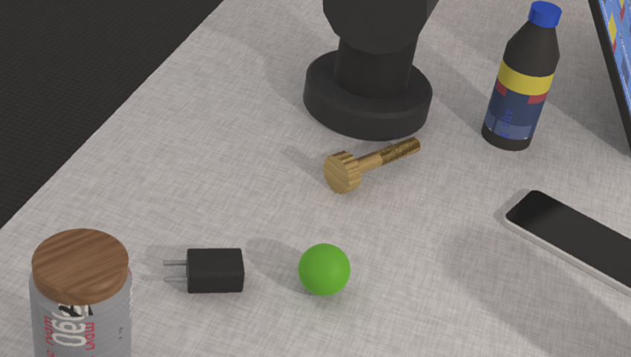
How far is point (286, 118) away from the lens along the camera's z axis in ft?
3.106

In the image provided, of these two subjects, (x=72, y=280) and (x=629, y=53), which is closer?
(x=72, y=280)

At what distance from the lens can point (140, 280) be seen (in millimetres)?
735

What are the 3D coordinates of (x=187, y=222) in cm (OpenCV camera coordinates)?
(-11.2, 3.9, 79.8)

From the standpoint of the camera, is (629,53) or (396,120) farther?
(629,53)

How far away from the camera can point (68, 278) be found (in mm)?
569

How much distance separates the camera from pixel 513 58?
90.0 cm

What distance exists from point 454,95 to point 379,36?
0.624 ft

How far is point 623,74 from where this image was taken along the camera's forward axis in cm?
95.2

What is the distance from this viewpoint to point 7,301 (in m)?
0.698

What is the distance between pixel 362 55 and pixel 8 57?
1592 millimetres

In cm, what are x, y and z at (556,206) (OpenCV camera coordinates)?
(23.1, 2.7, 87.5)

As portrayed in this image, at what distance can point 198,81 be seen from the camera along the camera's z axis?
98.0 cm

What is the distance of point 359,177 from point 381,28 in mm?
144

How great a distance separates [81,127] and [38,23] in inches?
19.32

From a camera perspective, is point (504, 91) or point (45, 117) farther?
point (45, 117)

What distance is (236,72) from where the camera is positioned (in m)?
1.005

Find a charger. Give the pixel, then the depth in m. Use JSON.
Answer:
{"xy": [211, 271], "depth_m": 0.719}

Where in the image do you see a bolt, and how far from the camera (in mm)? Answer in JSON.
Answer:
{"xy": [351, 169], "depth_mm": 836}
